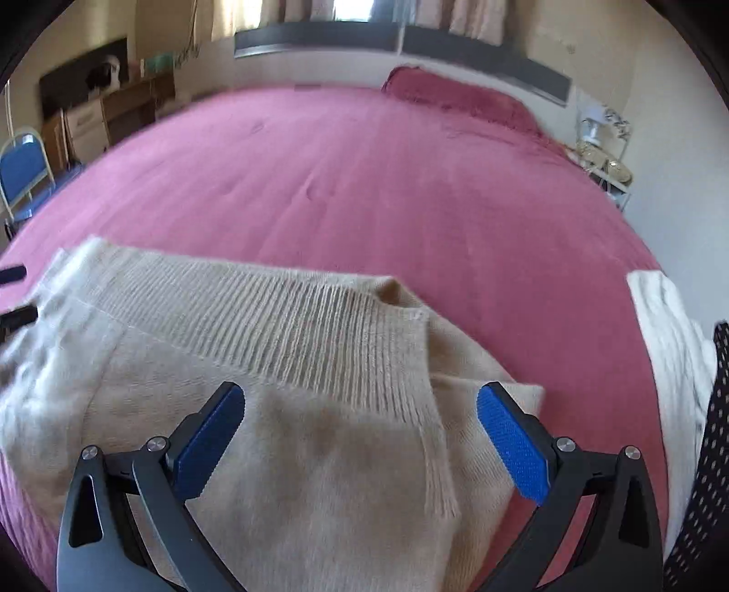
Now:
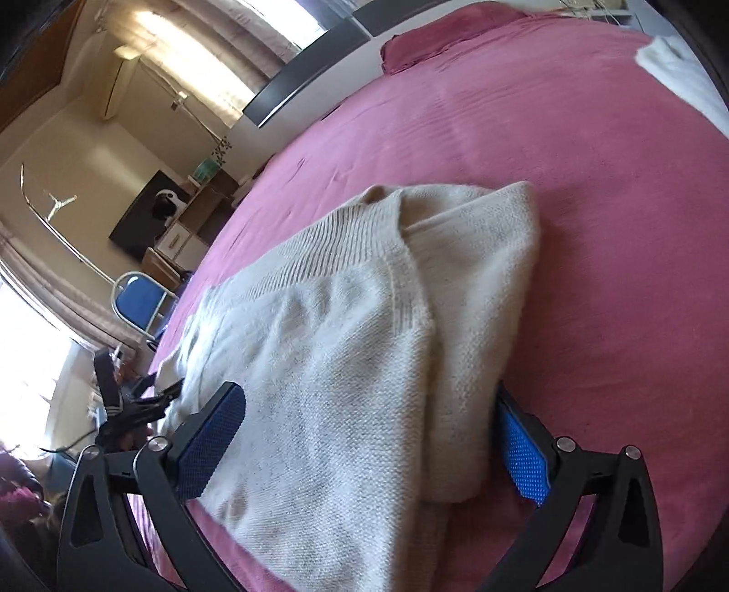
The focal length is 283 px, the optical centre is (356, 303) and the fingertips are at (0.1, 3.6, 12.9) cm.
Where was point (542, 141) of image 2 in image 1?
[551, 328]
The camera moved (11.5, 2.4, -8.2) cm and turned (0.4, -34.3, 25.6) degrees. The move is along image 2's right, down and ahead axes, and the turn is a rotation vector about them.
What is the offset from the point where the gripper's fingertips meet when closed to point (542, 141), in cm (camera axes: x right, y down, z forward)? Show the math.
In image 1: (551, 328)
Lens distortion: too large to triangulate
Depth ≈ 16.1 cm
Right of the camera ≈ 14.8 cm
Down from the camera ≈ -12.9 cm
From the fingertips = (right, down, depth) - fingertips = (14.8, -12.9, 16.1) - (0.1, 3.6, 12.9) = (14.7, -16.5, 3.2) cm
Would closing now pinch that exact spot? no
